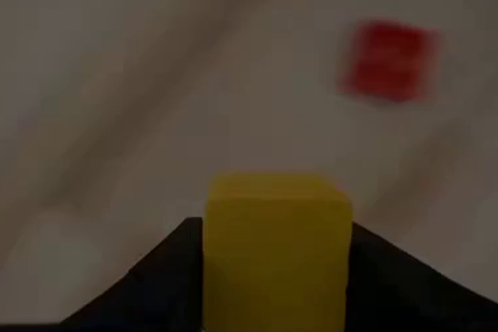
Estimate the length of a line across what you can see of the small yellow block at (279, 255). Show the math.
Real size ≈ 2.9 cm
Edge pixels: (203, 255), (348, 255)
Apparent size = 348 - 203 = 145 px
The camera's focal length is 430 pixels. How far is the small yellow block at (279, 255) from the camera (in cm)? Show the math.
Distance from the camera = focal length * real size / apparent size = 430 * 2.9 / 145 = 8.6 cm
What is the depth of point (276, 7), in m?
0.21
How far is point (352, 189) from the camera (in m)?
0.22
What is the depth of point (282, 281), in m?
0.09
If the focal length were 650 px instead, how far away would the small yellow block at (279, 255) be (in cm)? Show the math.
Distance from the camera = focal length * real size / apparent size = 650 * 2.9 / 145 = 13.0 cm
